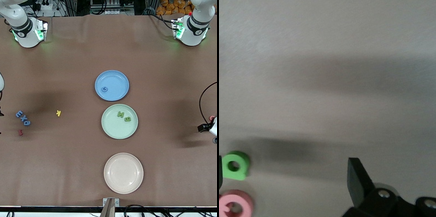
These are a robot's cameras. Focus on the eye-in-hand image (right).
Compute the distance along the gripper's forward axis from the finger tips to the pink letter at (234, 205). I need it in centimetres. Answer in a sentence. To be level with the pink letter at (234, 205), the gripper must still advance 3.6 centimetres.
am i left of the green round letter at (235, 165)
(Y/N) N.
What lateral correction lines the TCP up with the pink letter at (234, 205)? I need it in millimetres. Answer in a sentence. The left-right offset of the pink letter at (234, 205) with respect to the end effector is 52 millimetres to the left.
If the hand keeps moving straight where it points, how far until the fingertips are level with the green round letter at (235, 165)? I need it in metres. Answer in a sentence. The approach depth from the fingertips to the green round letter at (235, 165) is about 0.034 metres.
